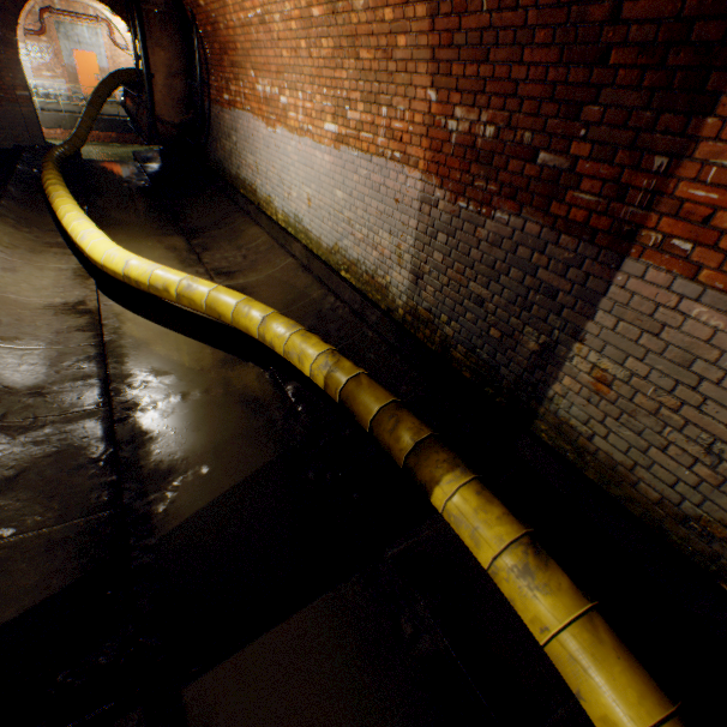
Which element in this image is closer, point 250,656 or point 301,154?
point 250,656

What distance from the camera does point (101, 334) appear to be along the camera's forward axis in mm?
4765

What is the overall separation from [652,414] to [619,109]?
73.0 inches

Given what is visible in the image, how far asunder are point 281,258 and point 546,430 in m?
5.23

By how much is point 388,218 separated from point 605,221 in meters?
2.46

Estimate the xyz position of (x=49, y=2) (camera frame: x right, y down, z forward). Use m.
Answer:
(-15.67, -18.00, 19.45)

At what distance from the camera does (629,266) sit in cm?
241

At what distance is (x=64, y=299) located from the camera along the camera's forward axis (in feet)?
17.3

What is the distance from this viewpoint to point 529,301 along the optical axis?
3076mm

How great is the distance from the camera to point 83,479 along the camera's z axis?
308cm

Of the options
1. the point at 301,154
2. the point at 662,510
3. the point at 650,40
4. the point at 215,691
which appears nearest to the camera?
the point at 650,40

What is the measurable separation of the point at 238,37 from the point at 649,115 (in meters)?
7.26

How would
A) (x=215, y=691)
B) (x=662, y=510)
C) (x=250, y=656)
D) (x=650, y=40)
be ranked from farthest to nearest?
(x=662, y=510) > (x=250, y=656) > (x=215, y=691) > (x=650, y=40)

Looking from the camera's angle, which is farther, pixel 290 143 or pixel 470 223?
pixel 290 143

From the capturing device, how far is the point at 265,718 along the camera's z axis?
2.14 meters

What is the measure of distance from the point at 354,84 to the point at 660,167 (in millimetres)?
3460

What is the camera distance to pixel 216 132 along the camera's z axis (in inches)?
383

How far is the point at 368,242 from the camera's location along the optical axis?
16.0ft

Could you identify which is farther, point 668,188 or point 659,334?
point 659,334

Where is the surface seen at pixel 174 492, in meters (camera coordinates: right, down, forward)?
(-1.59, 1.09, 3.23)

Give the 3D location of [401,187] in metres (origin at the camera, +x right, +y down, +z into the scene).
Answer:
(0.40, -1.87, 4.11)

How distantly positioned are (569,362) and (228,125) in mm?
9183

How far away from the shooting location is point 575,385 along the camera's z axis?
2.89 metres
